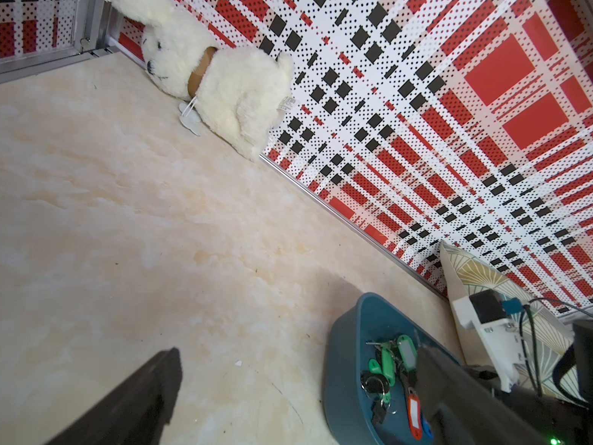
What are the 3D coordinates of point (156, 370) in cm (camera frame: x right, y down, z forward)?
(-4.8, 4.7, 8.8)

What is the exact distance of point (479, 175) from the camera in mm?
513

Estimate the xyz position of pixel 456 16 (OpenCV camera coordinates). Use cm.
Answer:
(22.9, -27.6, 36.0)

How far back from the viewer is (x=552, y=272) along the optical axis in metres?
0.64

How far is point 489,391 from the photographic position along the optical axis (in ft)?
0.84

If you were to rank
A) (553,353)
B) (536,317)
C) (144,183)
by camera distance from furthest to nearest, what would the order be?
(536,317) > (553,353) > (144,183)

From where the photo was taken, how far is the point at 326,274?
411 millimetres

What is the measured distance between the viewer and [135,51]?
428 mm

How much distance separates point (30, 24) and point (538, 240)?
0.98m

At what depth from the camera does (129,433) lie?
0.08 metres

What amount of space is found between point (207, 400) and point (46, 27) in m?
0.49

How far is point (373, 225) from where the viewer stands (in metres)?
0.63

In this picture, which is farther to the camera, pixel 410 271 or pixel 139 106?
pixel 410 271

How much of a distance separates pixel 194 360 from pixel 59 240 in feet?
0.49

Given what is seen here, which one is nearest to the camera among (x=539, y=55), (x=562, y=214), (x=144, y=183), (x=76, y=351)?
(x=76, y=351)

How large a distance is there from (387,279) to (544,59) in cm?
41.2

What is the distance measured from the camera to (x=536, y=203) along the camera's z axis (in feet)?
1.75

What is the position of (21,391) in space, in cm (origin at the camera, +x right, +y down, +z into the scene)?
(-17.1, 9.8, 15.9)

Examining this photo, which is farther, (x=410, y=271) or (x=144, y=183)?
(x=410, y=271)

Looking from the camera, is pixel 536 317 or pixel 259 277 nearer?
pixel 259 277

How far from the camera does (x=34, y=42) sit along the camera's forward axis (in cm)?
34.0

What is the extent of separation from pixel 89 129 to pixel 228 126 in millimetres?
173

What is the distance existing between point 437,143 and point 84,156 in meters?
0.54
